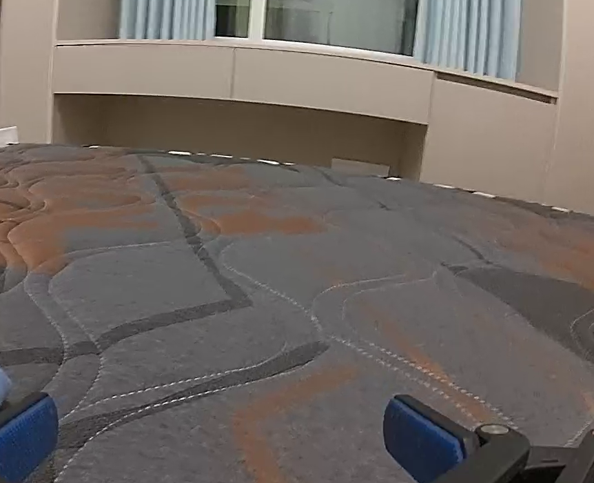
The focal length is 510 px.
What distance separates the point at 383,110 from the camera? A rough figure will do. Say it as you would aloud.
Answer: one hundred sixty-seven centimetres
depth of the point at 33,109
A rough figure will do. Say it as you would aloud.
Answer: one hundred seventy-three centimetres
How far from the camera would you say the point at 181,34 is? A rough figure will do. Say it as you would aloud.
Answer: two hundred six centimetres
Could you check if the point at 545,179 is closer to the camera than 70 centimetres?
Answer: no
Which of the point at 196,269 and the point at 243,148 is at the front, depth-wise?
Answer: the point at 196,269
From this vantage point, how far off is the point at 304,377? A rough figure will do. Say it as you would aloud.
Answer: thirty centimetres
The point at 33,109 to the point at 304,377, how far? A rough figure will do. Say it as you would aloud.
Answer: one hundred eighty-five centimetres
